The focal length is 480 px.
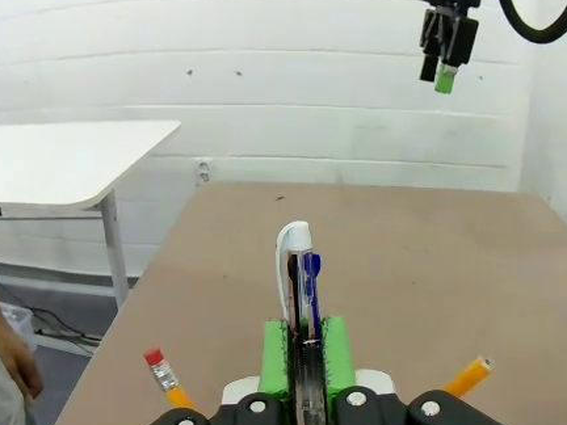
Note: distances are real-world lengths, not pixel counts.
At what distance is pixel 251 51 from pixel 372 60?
0.42 metres

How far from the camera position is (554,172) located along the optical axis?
64.56 inches

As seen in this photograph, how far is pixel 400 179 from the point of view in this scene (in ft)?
5.70

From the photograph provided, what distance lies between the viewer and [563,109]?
5.051 ft

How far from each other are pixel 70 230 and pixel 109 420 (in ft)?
6.12

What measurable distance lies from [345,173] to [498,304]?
130.6 centimetres

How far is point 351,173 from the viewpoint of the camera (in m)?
1.75

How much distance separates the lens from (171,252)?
56.7 centimetres

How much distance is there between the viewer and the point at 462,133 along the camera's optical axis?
5.356 ft

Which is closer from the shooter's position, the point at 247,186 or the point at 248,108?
the point at 247,186

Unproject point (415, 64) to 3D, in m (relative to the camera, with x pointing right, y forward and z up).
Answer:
(0.457, 1.556, 0.513)

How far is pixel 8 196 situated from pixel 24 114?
3.973 feet

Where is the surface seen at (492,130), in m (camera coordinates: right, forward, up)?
(0.766, 1.613, 0.302)

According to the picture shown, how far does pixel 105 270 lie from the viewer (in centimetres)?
207.1

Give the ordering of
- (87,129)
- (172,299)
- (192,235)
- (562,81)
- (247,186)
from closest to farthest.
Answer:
(172,299), (192,235), (247,186), (87,129), (562,81)

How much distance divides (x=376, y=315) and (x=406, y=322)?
1.21 inches

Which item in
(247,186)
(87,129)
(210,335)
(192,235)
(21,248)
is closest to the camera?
(210,335)

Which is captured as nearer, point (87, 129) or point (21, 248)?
point (87, 129)

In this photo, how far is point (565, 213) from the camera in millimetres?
1714

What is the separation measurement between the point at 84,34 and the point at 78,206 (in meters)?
1.16

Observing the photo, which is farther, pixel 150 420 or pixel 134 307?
pixel 134 307

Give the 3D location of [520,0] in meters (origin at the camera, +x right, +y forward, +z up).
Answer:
(0.814, 1.387, 0.732)

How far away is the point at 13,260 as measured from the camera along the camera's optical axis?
209.4 cm
